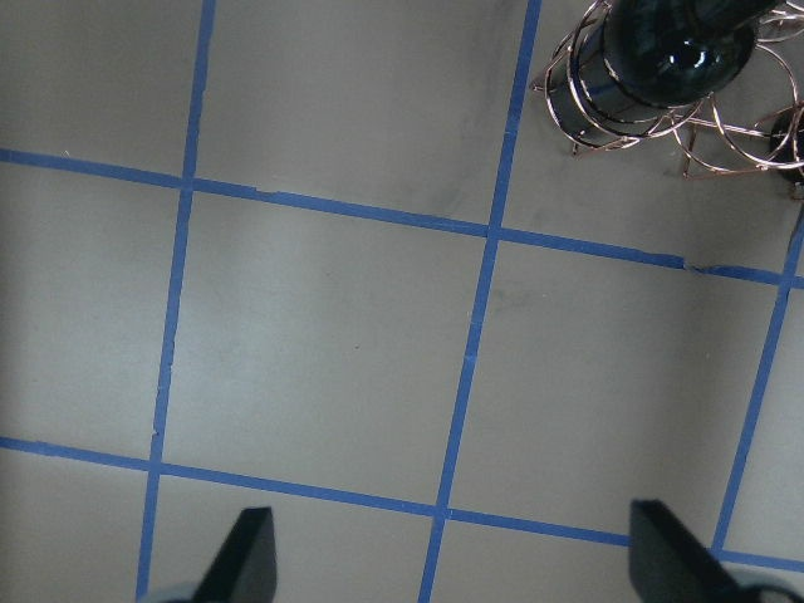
- Robot, how far up or down in your own frame do you need to shift to line up with the bottle located at (x=655, y=57) (centimetres)? Positive means down.
= -16.6
- How far in the gripper's pointing direction does the bottle located at (x=655, y=57) lie beyond the fingertips (centimetres)?
= 13.7
- I'm aiming for the bottle located at (x=655, y=57): left or right from here?
= right
